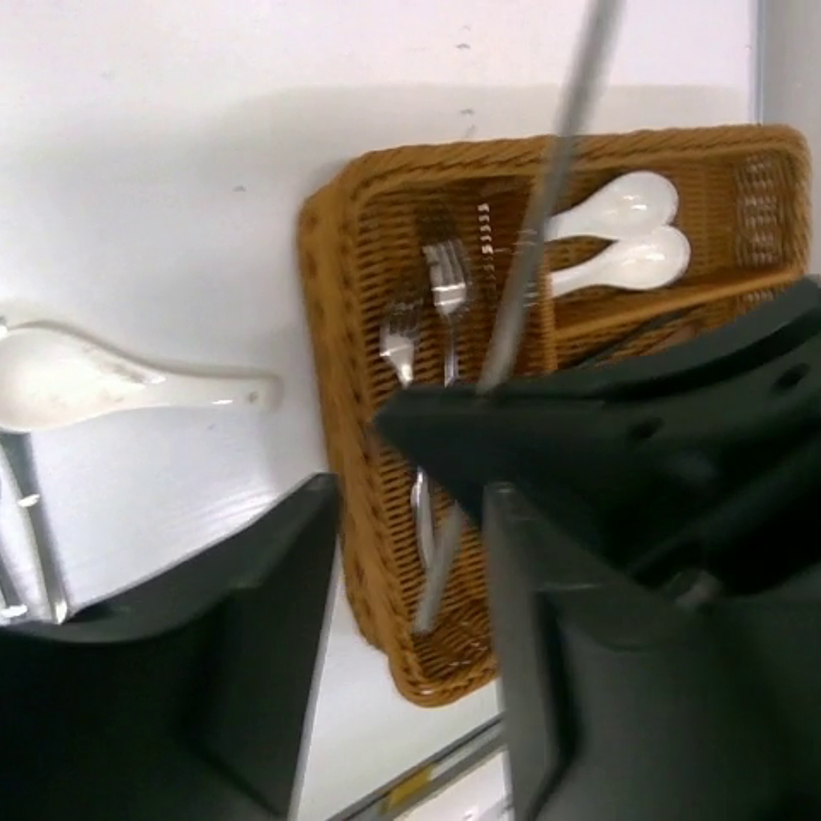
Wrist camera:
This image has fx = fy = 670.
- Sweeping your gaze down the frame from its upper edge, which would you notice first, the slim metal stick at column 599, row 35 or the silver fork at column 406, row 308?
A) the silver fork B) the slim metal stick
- B) the slim metal stick
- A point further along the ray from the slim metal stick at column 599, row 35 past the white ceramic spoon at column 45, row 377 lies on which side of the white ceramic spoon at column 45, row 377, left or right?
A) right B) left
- B) left
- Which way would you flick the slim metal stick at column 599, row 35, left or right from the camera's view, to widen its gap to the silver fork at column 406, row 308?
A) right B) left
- A) right
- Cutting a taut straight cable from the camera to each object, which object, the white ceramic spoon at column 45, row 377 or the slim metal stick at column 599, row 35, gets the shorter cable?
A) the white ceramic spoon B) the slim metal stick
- A) the white ceramic spoon
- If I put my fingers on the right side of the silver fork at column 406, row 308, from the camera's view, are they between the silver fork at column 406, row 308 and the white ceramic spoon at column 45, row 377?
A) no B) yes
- A) no
